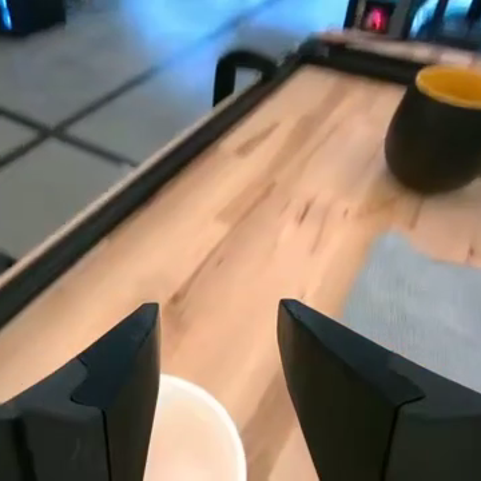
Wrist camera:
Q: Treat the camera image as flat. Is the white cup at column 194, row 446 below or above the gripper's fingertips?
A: Below
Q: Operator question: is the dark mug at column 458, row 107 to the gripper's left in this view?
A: Nope
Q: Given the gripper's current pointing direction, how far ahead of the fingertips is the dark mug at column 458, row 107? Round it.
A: 31 centimetres
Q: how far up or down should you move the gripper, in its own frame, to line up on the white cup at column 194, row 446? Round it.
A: Down by 16 centimetres
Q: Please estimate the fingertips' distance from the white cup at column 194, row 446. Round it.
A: 21 centimetres
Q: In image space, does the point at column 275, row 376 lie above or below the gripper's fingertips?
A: Below
